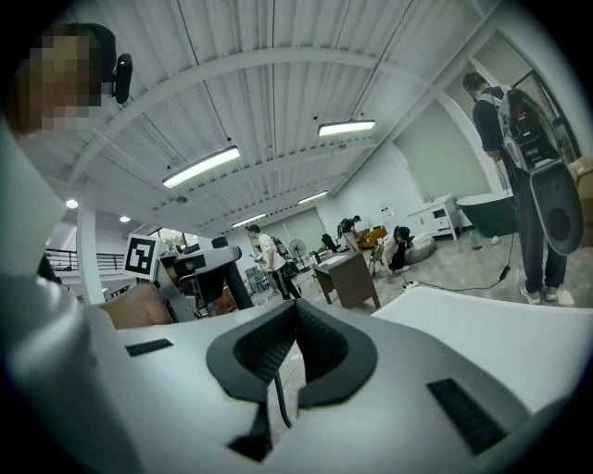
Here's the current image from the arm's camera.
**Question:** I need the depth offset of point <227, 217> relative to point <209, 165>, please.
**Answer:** approx. 2.58 m

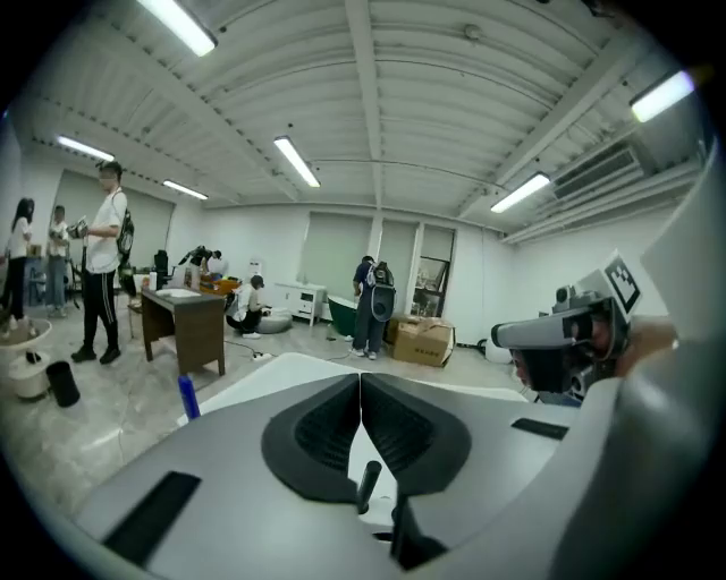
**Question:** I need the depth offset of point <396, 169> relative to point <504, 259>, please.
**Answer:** approx. -0.80 m

